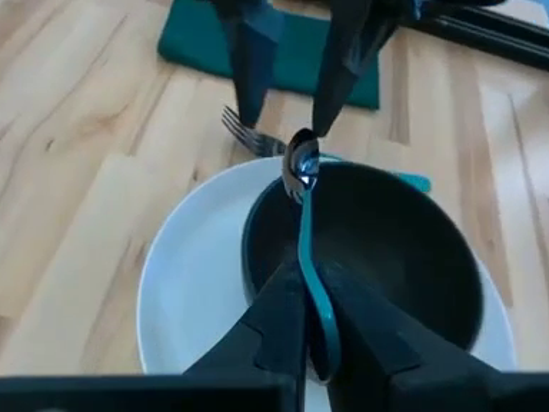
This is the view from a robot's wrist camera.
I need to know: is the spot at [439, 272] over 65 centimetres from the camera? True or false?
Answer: false
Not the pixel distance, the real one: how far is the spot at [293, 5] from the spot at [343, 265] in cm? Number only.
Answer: 35.5
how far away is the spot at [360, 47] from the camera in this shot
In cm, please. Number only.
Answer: 22.5
